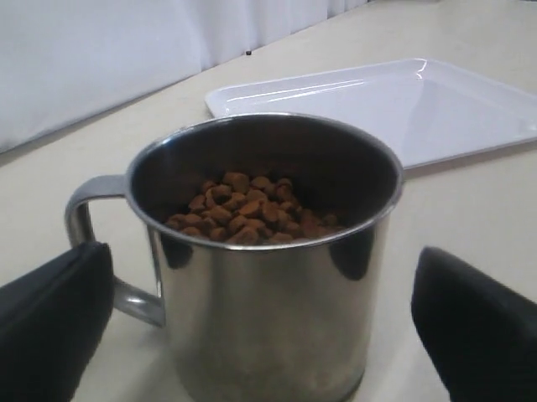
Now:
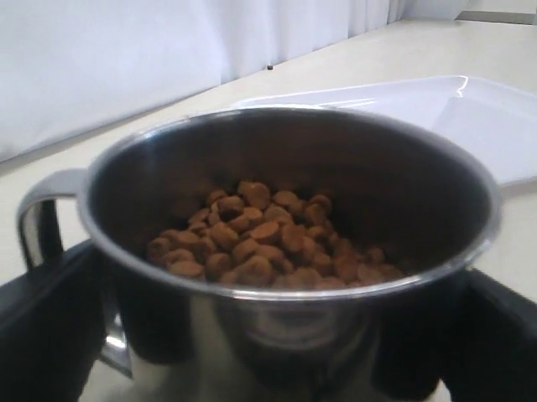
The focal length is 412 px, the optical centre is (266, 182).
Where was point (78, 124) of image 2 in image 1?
[70, 115]
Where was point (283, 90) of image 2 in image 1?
[259, 76]
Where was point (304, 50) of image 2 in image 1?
[282, 34]
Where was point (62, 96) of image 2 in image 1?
[54, 91]
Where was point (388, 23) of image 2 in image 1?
[368, 1]
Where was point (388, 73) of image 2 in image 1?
[360, 56]
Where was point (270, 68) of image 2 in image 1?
[249, 53]
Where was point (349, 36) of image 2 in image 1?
[328, 16]
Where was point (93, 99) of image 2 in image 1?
[82, 92]
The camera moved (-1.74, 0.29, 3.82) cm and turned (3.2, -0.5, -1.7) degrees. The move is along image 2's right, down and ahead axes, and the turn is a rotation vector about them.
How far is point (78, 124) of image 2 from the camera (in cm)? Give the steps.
In image 1: (70, 115)
Lens distortion: small
Corrected for the turn = (70, 115) rotated by (-3.2, 0.5, 1.7) degrees = (78, 133)
Parallax in y = 133 - 124 = 9 px, too small to triangulate
Depth by eye ≈ 31.2 cm
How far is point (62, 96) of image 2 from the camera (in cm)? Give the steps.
In image 1: (54, 91)
Lens distortion: small
Corrected for the turn = (54, 91) rotated by (-3.2, 0.5, 1.7) degrees = (63, 109)
Parallax in y = 109 - 96 = 13 px
Pixels from centre = 109 - 182 = -73 px
Depth = (focal length * move down - pixels from centre * move ahead) / parallax = (412 * 0.29 - (-73) * 3.82) / 13 = (119.48 - (-278.86)) / 13 = 398.34 / 13 = 30.6 cm
